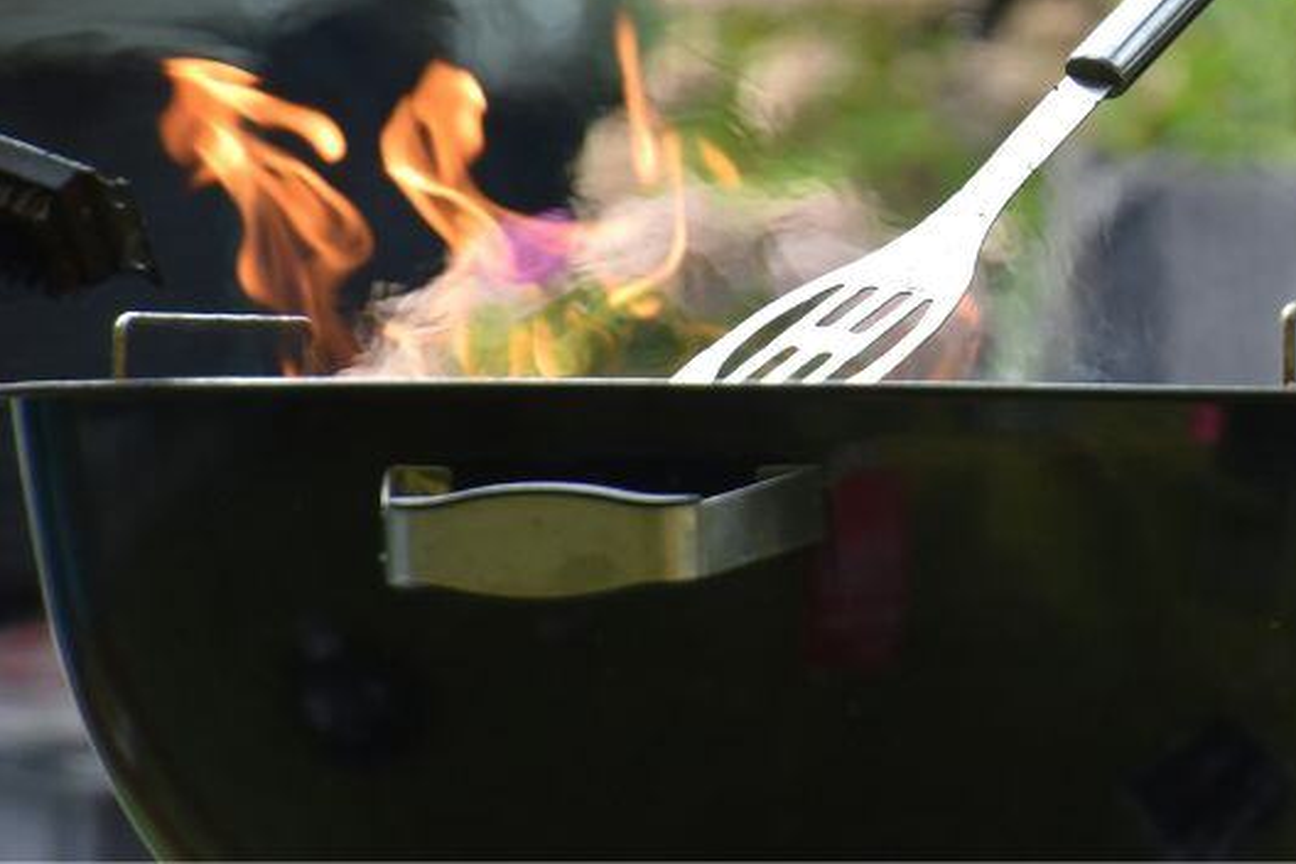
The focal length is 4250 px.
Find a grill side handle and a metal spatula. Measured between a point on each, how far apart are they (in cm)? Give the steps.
Grill side handle: pixel (585, 531), depth ≈ 131.4 cm
Metal spatula: pixel (951, 239), depth ≈ 151.3 cm
Gap across the image ≈ 13.7 cm
Depth gap = 151.3 − 131.4 = 19.9 cm
Distance = √(gap across the image² + depth gap²) = √(13.7² + 19.9²) = 24.2 cm
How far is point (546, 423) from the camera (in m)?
1.332
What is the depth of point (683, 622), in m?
1.339
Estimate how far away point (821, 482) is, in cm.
134.1
